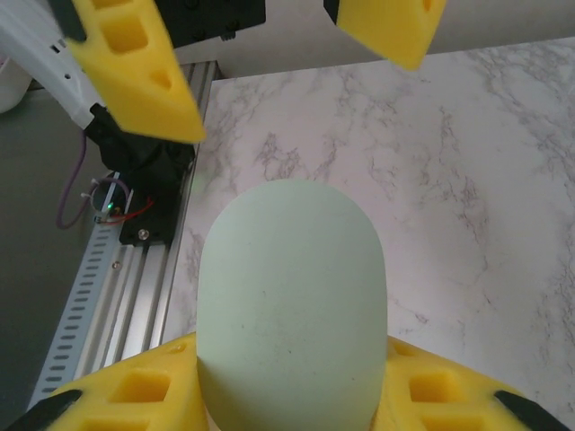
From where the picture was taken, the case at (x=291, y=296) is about 73 millimeters away.
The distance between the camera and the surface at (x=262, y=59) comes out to 681 millimeters.
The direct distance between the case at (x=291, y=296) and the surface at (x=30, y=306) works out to 484 millimeters.
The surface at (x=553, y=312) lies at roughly 344 millimeters from the camera.
